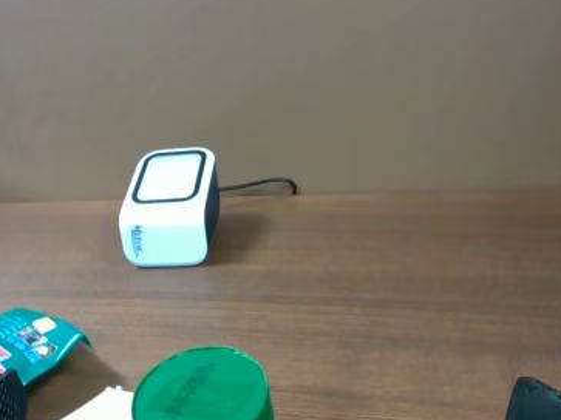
[request] Facing the camera, which way do I nudge the packet located at <25, 340> so it gets nearer the green-lidded jar, my right or left?
[reply] left
[request] If the gripper were directly over the white barcode scanner but should be over the packet located at <25, 340>, which way should it shift to correct the error, right or left?
[reply] left
[request] Suppose a laser rangefinder on the camera measures both. Which reflection returns later, the green-lidded jar or the white barcode scanner?
[reply] the white barcode scanner
[request] Does the white barcode scanner fail to be nearer the camera than the green-lidded jar?
[reply] yes
[request] Treated as a south-up map, would the white barcode scanner lie to the north of the packet located at <25, 340>?
[reply] no
